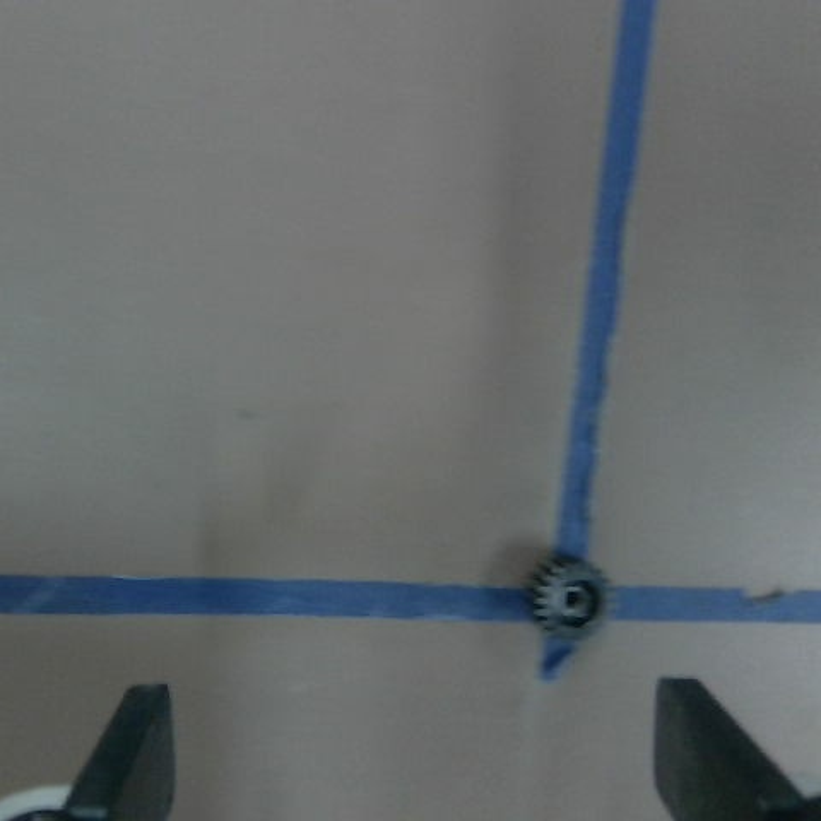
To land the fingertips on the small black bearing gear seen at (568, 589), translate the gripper 4.8 centimetres to the right, 0.2 centimetres up and 6.0 centimetres forward.
